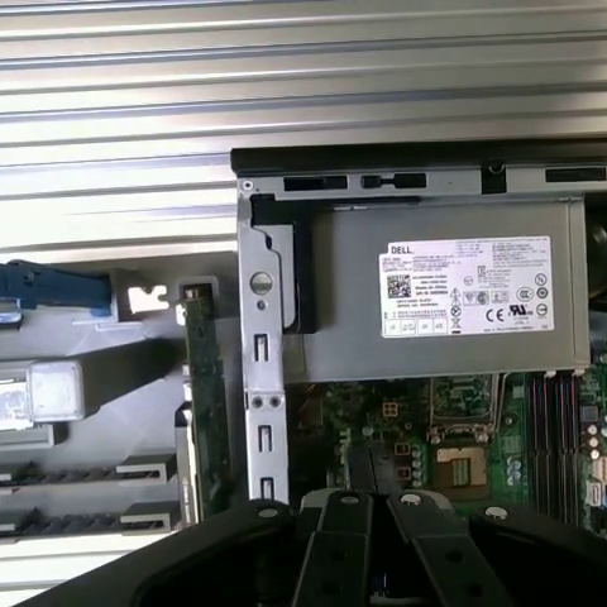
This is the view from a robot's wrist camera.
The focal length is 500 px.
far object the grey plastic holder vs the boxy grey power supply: The grey plastic holder
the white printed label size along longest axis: 8 cm
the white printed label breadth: 4 cm
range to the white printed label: 22 cm
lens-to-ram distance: 32 cm
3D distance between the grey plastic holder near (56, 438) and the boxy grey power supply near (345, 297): 27 cm
